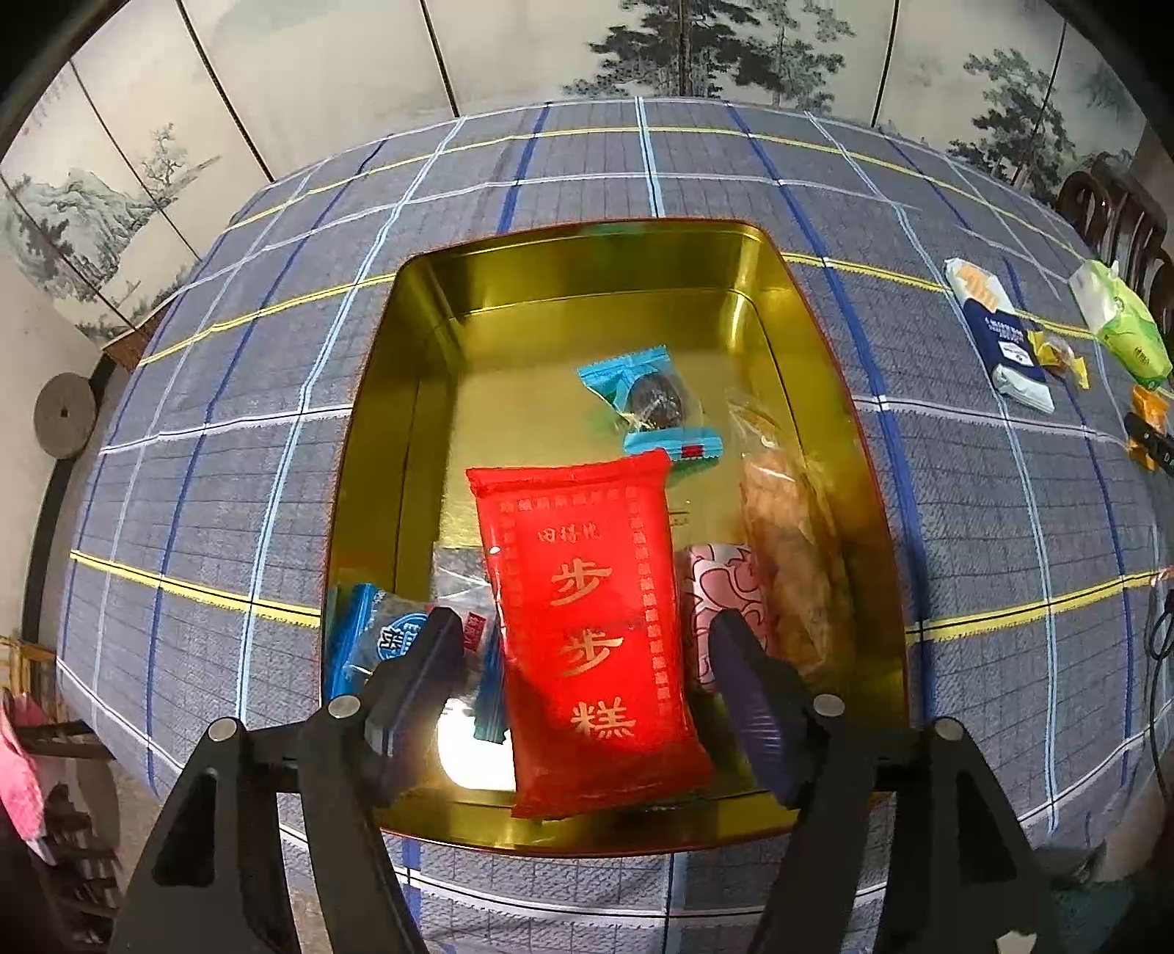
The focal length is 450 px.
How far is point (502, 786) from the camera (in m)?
0.142
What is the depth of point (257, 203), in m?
0.398
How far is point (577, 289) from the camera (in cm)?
21.9
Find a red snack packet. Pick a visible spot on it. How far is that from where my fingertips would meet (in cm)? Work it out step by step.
Where the fingertips would meet: at (584, 616), depth ≈ 13.1 cm
Red snack packet: at (577, 544), depth ≈ 12.6 cm
Ahead = object depth - fingertip depth = 12.6 - 13.1 = -0.5 cm
Right of the fingertips ≈ -0.2 cm
Down from the fingertips ≈ -2.2 cm
Total distance = √(ahead² + right² + down²) = √((-0.5)² + (-0.2)² + (-2.2)²) = 2.3 cm
